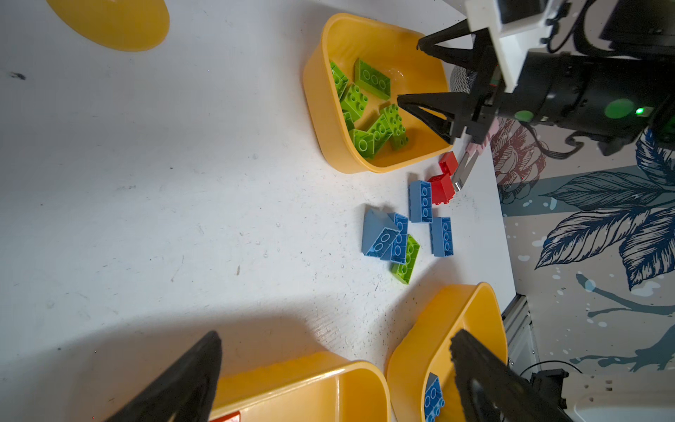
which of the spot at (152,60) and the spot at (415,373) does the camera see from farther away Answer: Checking the spot at (152,60) against the spot at (415,373), the farther from the camera turns out to be the spot at (415,373).
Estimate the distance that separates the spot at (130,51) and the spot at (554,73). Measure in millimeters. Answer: The segment joining the spot at (130,51) and the spot at (554,73) has a length of 358 millimetres.
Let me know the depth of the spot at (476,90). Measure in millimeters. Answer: In this image, the depth of the spot at (476,90) is roughly 221 millimetres.
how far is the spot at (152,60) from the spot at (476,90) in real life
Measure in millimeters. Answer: A string stretched from the spot at (476,90) to the spot at (152,60) would measure 287 millimetres.
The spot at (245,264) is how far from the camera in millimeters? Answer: Relative to the camera, the spot at (245,264) sits at a depth of 228 millimetres.
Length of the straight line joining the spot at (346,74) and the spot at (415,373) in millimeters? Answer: Measured point to point, the spot at (346,74) and the spot at (415,373) are 370 millimetres apart.
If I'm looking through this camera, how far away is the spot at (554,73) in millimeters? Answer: From the viewpoint of this photo, the spot at (554,73) is 207 millimetres away.
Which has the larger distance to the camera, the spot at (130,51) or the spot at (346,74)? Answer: Of the pair the spot at (130,51) and the spot at (346,74), the one farther out is the spot at (346,74).
